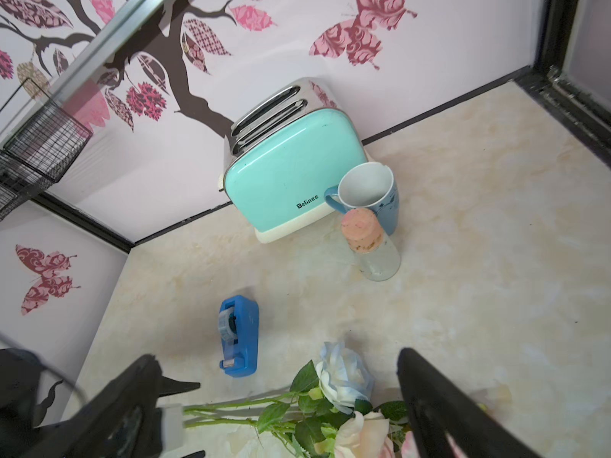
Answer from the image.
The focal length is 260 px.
1. Taking the surface at (502, 202) as the closer one, how much farther is the surface at (297, 82)?
7.4 cm
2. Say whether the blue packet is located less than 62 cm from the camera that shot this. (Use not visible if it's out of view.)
not visible
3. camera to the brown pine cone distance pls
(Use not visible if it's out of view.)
not visible
4. Where in the image do you see a mint-green toaster, and how far from the camera (in cm)? (Use not visible if it's out of view.)
(289, 174), 44.1 cm
